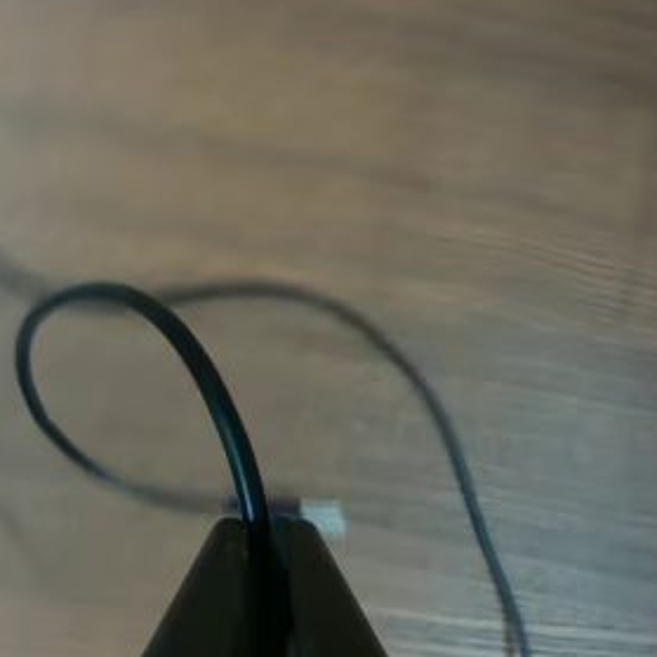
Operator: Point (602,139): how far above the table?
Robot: Roughly 0.0 cm
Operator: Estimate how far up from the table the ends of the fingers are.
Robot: Roughly 20.3 cm
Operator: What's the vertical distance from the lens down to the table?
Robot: Roughly 29.8 cm
